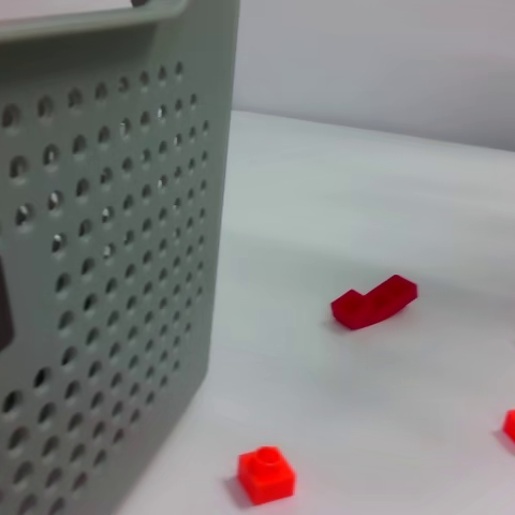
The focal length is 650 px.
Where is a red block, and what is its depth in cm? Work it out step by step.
Position in the image: (264, 472)
Opposite edges: (239, 481), (290, 467)
Span in pixels = √((290 - 239)² + (481 - 467)²) = 53 px
True span ≈ 1.9 cm
Distance from the camera = focal length × true span / span in pixels = 650 × 1.9 / 53 = 23.3 cm
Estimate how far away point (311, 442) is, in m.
0.26
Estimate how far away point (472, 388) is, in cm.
29.4
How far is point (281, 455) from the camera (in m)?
0.23
